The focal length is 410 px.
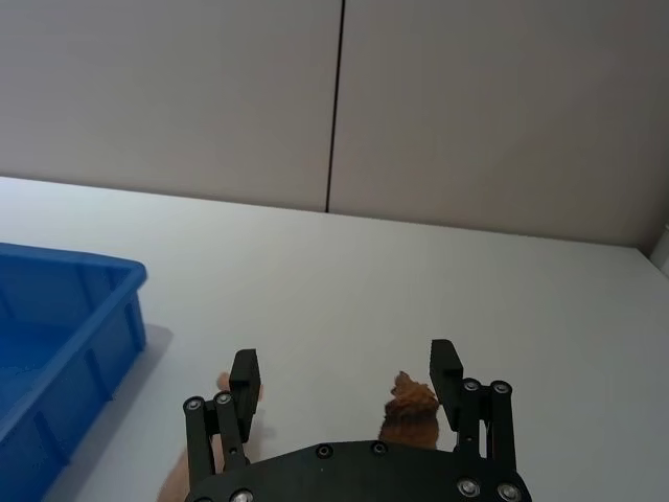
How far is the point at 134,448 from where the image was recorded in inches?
10.12

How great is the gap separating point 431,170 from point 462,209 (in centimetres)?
6.7

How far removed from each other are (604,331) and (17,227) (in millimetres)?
629

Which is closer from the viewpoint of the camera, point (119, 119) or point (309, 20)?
point (309, 20)

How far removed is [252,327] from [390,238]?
0.713 ft

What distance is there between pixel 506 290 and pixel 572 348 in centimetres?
8.6

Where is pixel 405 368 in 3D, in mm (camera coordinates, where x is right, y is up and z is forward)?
(58, -94, 330)

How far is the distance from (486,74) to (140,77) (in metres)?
0.399

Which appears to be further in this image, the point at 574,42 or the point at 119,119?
the point at 119,119

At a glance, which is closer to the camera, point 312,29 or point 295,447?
point 295,447

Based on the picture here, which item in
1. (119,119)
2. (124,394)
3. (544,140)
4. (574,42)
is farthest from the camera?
(119,119)

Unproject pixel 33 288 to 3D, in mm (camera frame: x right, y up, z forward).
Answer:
(-233, -29, 318)

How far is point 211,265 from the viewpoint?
1.412ft

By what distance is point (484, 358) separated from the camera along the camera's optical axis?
344mm

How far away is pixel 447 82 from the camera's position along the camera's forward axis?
0.450 meters

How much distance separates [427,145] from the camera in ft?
1.606

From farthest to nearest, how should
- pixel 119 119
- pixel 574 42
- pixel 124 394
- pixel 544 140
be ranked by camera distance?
pixel 119 119 > pixel 544 140 > pixel 574 42 > pixel 124 394

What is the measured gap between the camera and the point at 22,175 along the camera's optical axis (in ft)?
1.898

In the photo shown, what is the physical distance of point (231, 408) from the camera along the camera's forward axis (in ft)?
0.475

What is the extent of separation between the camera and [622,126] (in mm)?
447

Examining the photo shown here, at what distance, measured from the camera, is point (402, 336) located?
0.361 m

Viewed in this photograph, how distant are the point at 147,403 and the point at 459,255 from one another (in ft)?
1.154

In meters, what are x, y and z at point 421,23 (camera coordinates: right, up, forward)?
(0.093, 0.237, 0.424)
